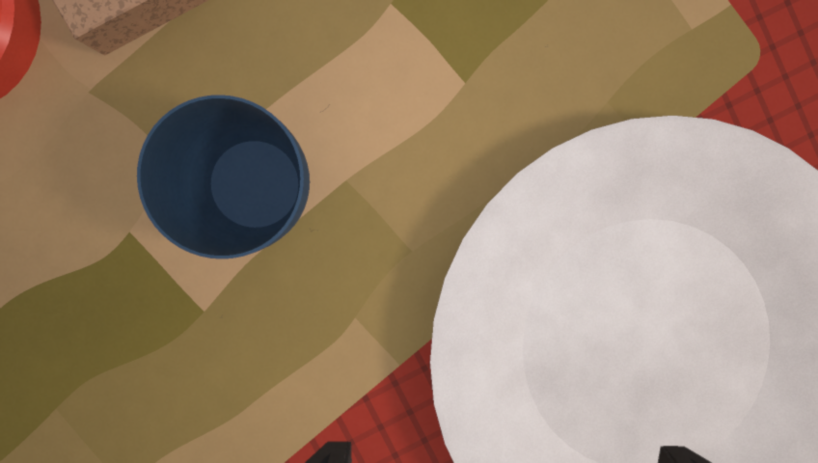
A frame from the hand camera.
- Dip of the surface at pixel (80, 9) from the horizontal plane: 0°
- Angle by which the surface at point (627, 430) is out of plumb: 90°
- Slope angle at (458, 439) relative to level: 23°
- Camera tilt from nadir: 4°
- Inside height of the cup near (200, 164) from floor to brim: 0.05 m
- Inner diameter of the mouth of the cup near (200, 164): 0.06 m
